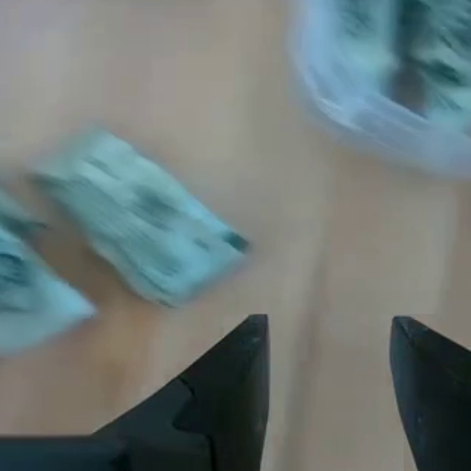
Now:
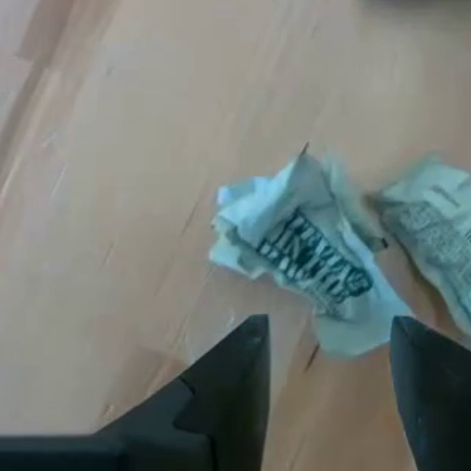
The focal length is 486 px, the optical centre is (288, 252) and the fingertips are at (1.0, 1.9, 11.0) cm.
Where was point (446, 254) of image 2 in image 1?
[111, 228]
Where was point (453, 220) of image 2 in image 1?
[114, 194]
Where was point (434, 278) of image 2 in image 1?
[108, 253]
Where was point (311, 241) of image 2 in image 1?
out of view
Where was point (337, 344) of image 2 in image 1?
[12, 335]
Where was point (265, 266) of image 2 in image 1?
out of view
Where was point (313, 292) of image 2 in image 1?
out of view
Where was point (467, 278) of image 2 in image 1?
[137, 249]
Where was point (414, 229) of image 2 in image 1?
[78, 207]
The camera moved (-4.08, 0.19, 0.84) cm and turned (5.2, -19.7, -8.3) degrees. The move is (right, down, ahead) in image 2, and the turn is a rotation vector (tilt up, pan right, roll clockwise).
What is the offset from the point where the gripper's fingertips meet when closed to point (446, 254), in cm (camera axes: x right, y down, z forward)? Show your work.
Match in image 1: (111, 228)
Lens distortion: small
With the camera's turn undone = (111, 228) rotated by (-5.2, 19.7, 8.3) degrees = (287, 260)
Disparity in x = 287 − 446 = -159 px
Pixels from centre = 287 − 288 = -1 px
Depth = (focal length × move right − pixels from centre × move ahead) ÷ disparity = (486 × (-4.08) − (-1) × 0.84) ÷ (-159) = (-1982.88 − (-0.84)) ÷ (-159) = -1982.04 ÷ (-159) = 12.5 cm
Right of the camera = (x − centre x) × depth ÷ focal length = (446 − 288) × 12.5 ÷ 486 = 4.1 cm
Down from the camera = (y − centre y) × depth ÷ focal length = (254 − 252) × 12.5 ÷ 486 = 0.1 cm
From the fingertips = (right, down, depth) − fingertips = (4.1, 0.1, 12.5) − (1.0, 1.9, 11.0) = (3.1, -1.8, 1.5) cm
If I closed now, would that point be between the fingertips? no
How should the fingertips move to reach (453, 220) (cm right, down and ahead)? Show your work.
Match in image 1: (114, 194)
Lens distortion: small
With the camera's turn undone = (114, 194) rotated by (-5.2, 19.7, 8.3) degrees = (294, 229)
Disparity in x = 294 − 453 = -159 px
Pixels from centre = 294 − 288 = 6 px
Depth = (focal length × move right − pixels from centre × move ahead) ÷ disparity = (486 × (-4.08) − 6 × 0.84) ÷ (-159) = (-1982.88 − 5.04) ÷ (-159) = -1987.92 ÷ (-159) = 12.5 cm
Right of the camera = (x − centre x) × depth ÷ focal length = (453 − 288) × 12.5 ÷ 486 = 4.2 cm
Down from the camera = (y − centre y) × depth ÷ focal length = (220 − 252) × 12.5 ÷ 486 = -0.8 cm
From the fingertips = (right, down, depth) − fingertips = (4.2, -0.8, 12.5) − (1.0, 1.9, 11.0) = (3.2, -2.7, 1.5) cm
If I closed now, would that point be between the fingertips? no
